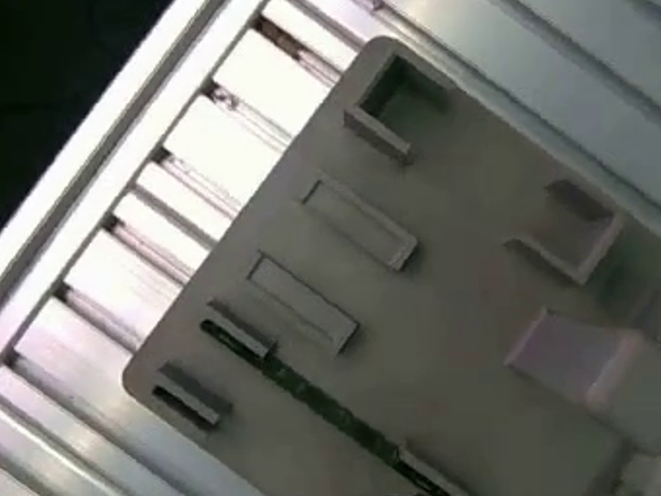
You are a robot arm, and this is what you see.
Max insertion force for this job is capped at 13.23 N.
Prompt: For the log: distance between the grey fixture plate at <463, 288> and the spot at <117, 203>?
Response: 6.7 inches or so.

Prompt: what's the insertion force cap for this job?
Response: The insertion force is capped at 13.23 N.

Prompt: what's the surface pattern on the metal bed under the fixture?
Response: parallel grooves or slots

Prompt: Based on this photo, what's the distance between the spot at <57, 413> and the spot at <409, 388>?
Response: About 6.6 inches apart.

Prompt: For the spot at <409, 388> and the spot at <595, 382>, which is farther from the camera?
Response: The spot at <409, 388> is deeper.

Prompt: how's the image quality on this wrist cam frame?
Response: It's a bit soft and low-res, with the bright metal at upper left blown out.

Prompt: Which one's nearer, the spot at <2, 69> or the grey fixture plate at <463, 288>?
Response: The grey fixture plate at <463, 288>, it seems.

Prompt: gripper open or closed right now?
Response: can't tell from this view

